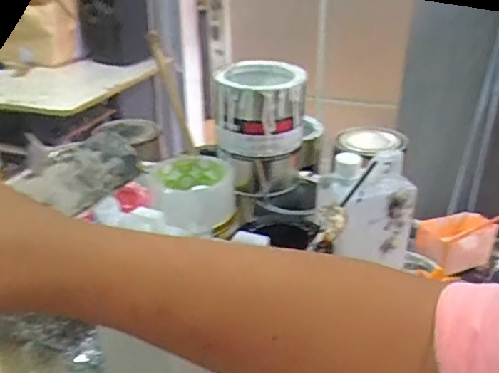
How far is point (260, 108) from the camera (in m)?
0.564
